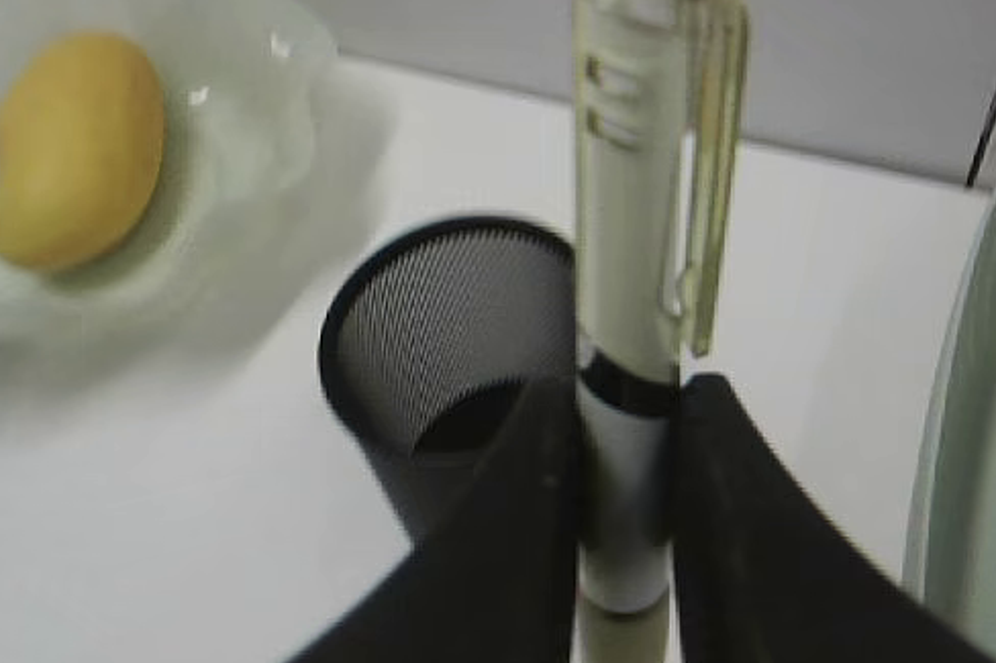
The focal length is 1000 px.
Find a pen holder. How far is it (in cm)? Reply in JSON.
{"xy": [443, 347], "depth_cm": 34.7}
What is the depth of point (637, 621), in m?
0.121
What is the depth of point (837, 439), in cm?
35.8
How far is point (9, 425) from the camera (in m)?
0.378
